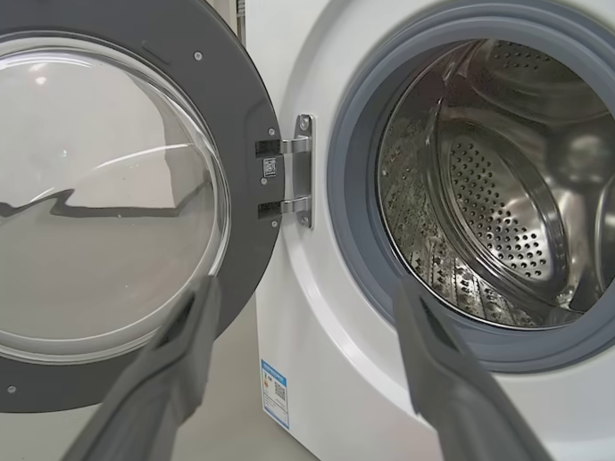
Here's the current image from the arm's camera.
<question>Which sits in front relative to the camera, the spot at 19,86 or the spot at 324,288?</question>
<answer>The spot at 19,86.</answer>
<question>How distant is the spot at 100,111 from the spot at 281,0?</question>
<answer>23.3 centimetres.</answer>
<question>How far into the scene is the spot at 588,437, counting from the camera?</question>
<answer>37.3 centimetres.</answer>
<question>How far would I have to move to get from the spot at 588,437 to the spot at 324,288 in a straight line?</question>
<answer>30.8 centimetres.</answer>
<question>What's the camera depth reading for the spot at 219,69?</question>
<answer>42.7 centimetres.</answer>
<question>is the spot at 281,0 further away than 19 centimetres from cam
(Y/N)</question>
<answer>Y.</answer>
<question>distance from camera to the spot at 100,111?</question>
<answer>37.0 centimetres.</answer>
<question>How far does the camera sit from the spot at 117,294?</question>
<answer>42.6 centimetres.</answer>
